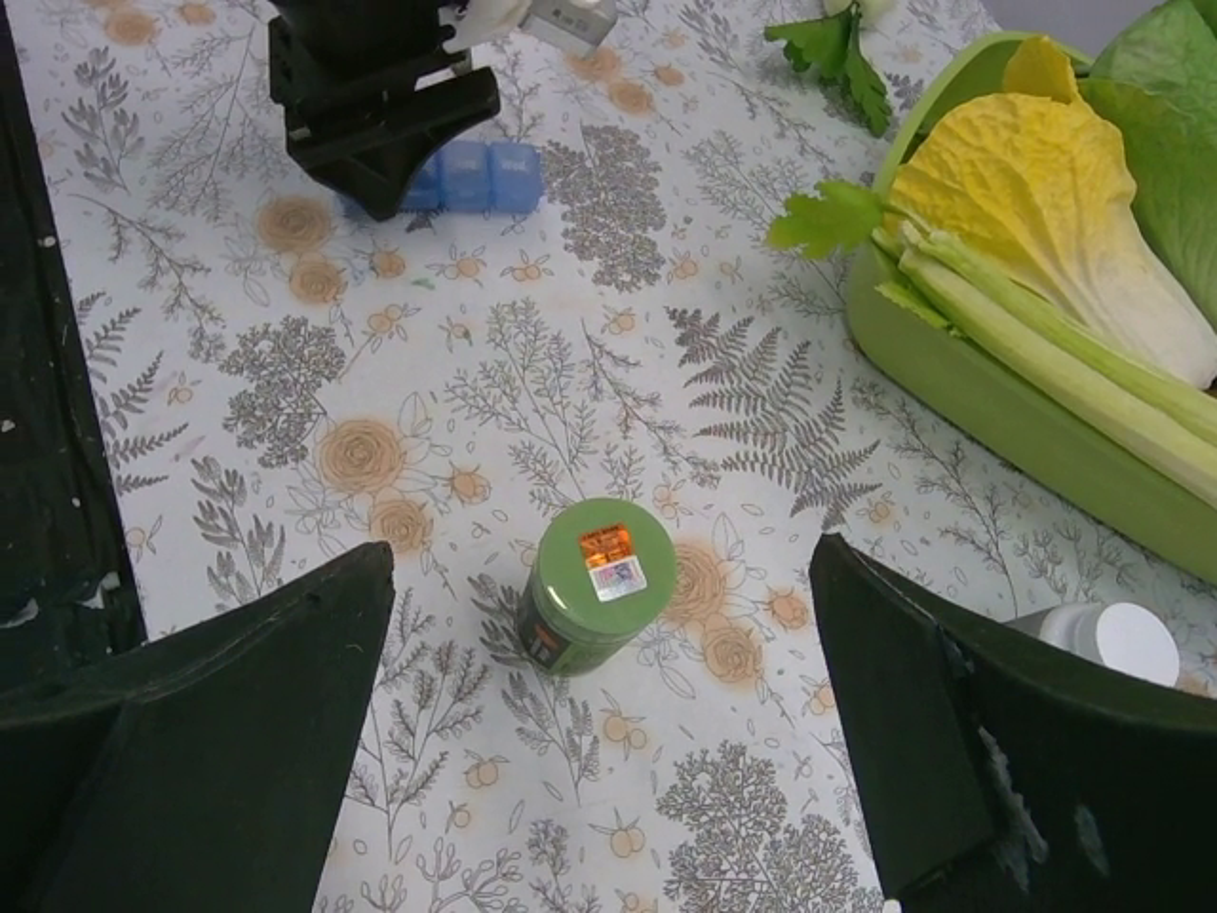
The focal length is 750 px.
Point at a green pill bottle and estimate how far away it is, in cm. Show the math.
Position in the image: (601, 581)
Endpoints: (533, 567), (660, 611)
Size in the image = √((660 − 533)² + (611 − 567)²) = 134 px
Real size ≈ 4.6 cm
Depth = focal length × real size ÷ size in the image = 750 × 4.6 ÷ 134 = 25.7 cm
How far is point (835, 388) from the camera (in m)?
0.438
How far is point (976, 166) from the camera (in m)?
0.345
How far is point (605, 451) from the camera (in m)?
0.394
